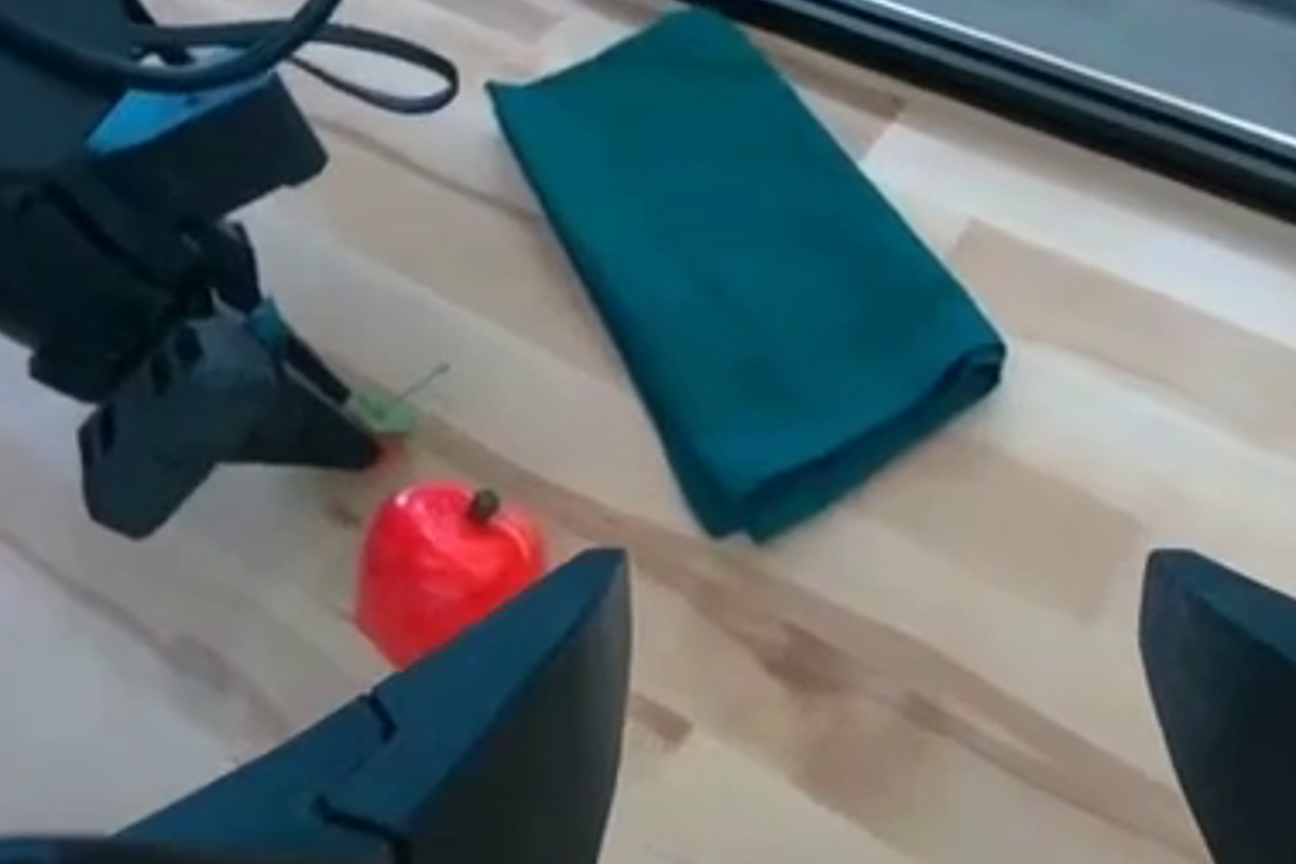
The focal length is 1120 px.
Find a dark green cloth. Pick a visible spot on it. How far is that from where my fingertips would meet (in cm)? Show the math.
Where the fingertips would meet: at (921, 602), depth ≈ 10.9 cm
Dark green cloth: at (804, 337), depth ≈ 40.8 cm
Forward = object depth − fingertip depth = 40.8 − 10.9 = 29.9 cm
Right of the fingertips ≈ -1.4 cm
Down from the fingertips ≈ -4.5 cm
Total distance = √(forward² + right² + down²) = √(29.9² + (-1.4)² + (-4.5)²) = 30.3 cm
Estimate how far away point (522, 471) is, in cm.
40.2
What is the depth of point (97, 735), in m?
0.368
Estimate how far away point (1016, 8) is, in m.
1.706
